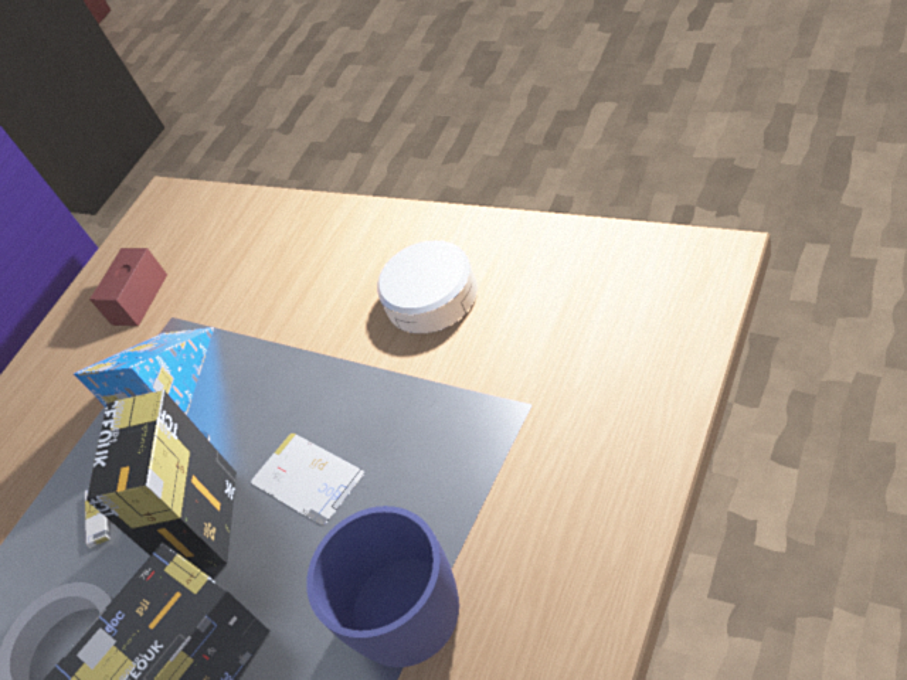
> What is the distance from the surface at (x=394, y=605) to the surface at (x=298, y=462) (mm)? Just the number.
166
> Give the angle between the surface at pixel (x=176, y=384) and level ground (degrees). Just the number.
90
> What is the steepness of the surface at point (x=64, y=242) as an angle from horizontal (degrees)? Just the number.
90
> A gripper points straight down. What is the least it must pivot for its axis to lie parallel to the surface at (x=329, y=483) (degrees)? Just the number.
90
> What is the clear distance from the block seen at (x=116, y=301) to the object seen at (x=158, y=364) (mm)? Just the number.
34
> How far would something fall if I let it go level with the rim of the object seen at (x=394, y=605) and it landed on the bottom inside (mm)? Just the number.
62
